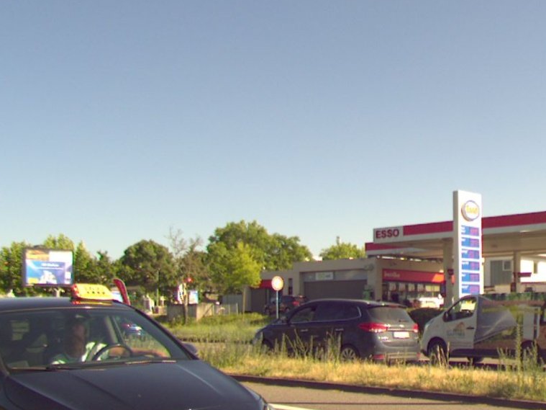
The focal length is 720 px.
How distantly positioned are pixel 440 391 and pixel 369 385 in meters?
1.32

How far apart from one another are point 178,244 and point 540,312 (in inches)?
1327

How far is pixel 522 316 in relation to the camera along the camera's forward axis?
17.1 m

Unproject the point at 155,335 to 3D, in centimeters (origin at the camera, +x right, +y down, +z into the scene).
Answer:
(-94, 103, 597)

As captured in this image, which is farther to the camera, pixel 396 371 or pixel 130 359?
pixel 396 371

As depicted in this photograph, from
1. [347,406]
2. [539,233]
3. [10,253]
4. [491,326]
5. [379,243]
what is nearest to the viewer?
[347,406]

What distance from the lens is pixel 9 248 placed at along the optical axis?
83.5 m

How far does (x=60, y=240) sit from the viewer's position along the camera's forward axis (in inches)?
2952

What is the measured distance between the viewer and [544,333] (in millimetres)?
16445

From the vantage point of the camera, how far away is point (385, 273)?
55.0 m

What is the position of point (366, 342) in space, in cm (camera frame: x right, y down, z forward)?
(192, 272, 1443)

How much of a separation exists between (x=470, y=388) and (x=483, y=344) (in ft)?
27.7

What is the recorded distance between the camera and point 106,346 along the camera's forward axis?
6.48 metres

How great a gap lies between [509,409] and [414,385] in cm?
192

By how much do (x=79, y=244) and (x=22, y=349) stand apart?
69815 millimetres

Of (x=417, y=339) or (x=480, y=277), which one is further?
(x=480, y=277)

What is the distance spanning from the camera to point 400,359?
45.6ft

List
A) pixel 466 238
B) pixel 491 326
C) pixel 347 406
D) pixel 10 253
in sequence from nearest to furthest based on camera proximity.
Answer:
pixel 347 406 → pixel 491 326 → pixel 466 238 → pixel 10 253

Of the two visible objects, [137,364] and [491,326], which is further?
[491,326]

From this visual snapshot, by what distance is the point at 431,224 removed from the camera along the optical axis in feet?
138

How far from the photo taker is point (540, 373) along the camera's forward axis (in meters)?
9.40

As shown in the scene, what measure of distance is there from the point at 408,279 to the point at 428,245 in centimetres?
1125

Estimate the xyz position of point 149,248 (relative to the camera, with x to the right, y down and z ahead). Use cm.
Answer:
(-1219, 433, 7491)
